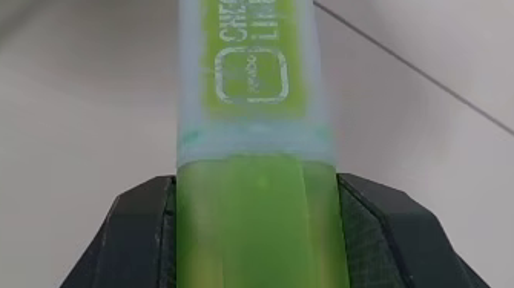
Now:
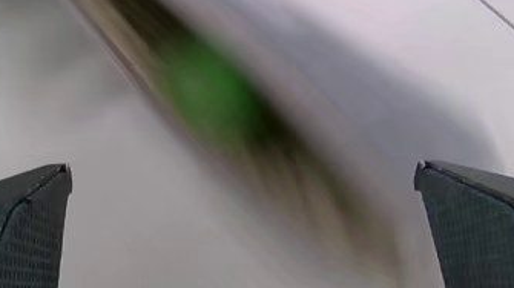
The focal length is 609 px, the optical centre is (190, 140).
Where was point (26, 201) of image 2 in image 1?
on the gripper
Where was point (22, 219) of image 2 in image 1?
on the gripper
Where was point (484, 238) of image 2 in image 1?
on the gripper
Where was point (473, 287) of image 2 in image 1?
on the gripper
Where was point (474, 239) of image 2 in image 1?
on the gripper
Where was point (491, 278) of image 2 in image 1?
on the gripper
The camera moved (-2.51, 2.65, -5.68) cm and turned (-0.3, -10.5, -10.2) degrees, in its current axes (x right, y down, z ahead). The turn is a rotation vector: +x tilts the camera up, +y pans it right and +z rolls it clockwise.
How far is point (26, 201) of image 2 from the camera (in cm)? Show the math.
Match in image 1: it moves with the camera, so can't triangulate
Depth by eye: about 8.0 cm
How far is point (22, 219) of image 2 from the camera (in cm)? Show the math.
Match in image 1: it moves with the camera, so can't triangulate
Depth by eye: about 7.7 cm
